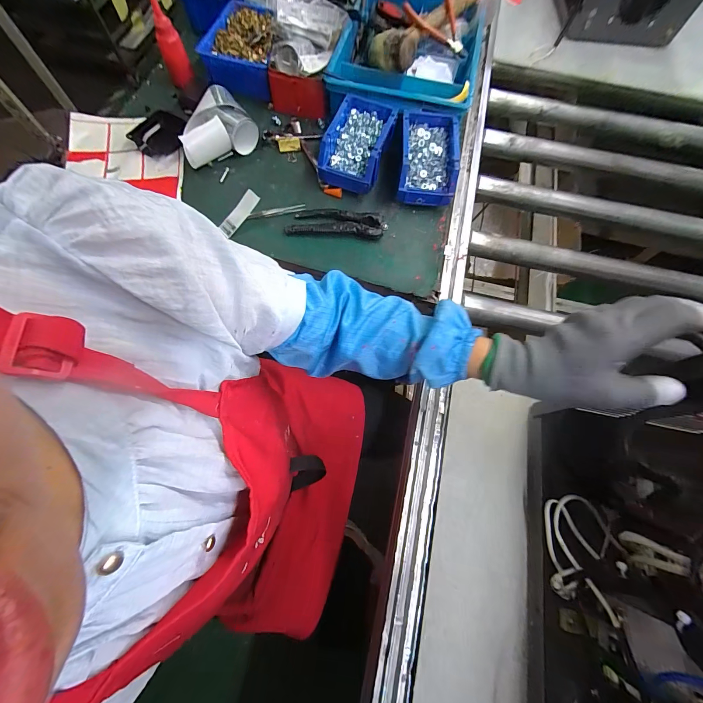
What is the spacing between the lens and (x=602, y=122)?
78.4 cm

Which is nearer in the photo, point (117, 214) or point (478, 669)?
point (117, 214)

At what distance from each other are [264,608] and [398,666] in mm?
240

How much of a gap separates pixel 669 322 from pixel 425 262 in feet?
1.162

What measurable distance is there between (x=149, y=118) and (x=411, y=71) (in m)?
0.554

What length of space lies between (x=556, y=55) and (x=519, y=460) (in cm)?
114.5

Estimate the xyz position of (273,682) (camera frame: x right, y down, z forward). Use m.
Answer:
(-0.123, 0.523, 0.485)

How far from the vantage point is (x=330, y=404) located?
581 millimetres

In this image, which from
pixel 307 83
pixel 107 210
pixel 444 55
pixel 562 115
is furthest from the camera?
pixel 562 115

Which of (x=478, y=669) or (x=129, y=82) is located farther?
(x=129, y=82)

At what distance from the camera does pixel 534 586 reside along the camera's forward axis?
389 mm

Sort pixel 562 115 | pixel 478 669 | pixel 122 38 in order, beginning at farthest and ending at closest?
1. pixel 122 38
2. pixel 562 115
3. pixel 478 669

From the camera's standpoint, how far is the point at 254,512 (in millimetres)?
221

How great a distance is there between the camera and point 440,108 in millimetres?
588

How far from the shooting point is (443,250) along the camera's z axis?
55.0 centimetres

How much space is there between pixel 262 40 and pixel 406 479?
890 mm

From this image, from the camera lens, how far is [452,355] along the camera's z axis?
0.304 m

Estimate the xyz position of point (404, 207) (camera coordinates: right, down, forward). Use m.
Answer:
(0.101, -0.275, 0.586)

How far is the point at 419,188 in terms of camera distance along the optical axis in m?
0.566

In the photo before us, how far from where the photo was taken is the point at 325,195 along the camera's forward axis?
59.1cm

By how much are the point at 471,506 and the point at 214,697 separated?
1.557ft

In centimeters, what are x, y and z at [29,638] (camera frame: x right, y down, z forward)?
(-6.0, 5.4, 5.8)

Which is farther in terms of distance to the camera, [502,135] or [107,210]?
[502,135]
